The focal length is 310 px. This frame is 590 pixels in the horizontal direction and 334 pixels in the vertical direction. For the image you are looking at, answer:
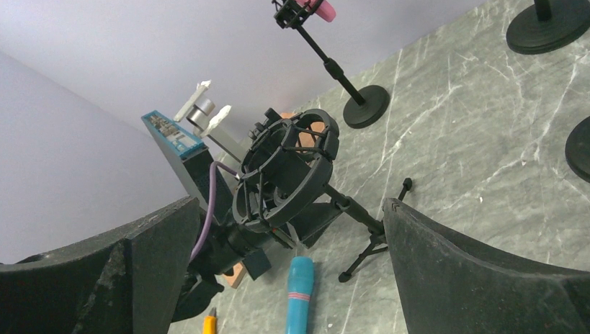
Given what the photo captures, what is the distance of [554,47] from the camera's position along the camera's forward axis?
0.460 meters

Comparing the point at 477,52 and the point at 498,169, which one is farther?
the point at 477,52

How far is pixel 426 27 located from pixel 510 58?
21.9 centimetres

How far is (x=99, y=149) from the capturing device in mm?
928

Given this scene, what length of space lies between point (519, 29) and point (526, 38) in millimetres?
28

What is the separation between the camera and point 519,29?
0.503 m

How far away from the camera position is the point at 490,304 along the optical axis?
0.062 meters

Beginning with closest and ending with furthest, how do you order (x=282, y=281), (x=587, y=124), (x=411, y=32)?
(x=587, y=124) < (x=282, y=281) < (x=411, y=32)

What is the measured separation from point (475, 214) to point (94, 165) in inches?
37.48

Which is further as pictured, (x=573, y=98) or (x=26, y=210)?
(x=26, y=210)

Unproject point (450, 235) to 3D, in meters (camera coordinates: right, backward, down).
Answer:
(0.048, -0.095, 0.021)

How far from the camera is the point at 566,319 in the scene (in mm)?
48

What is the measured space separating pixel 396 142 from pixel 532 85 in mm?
222

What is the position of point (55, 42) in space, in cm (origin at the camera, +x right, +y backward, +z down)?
(-61.9, -80.7, -32.0)

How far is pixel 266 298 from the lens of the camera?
60.3 centimetres

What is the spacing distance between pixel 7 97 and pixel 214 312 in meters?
0.751

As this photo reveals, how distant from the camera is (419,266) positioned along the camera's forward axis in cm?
10.1

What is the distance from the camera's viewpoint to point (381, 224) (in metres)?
0.450

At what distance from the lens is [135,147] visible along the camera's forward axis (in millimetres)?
1013

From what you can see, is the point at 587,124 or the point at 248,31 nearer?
the point at 587,124

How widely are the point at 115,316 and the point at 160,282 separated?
0.025m

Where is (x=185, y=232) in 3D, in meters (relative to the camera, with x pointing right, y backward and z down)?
(-0.046, -0.132, 0.028)

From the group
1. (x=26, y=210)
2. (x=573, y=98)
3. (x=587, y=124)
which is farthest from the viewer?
(x=26, y=210)
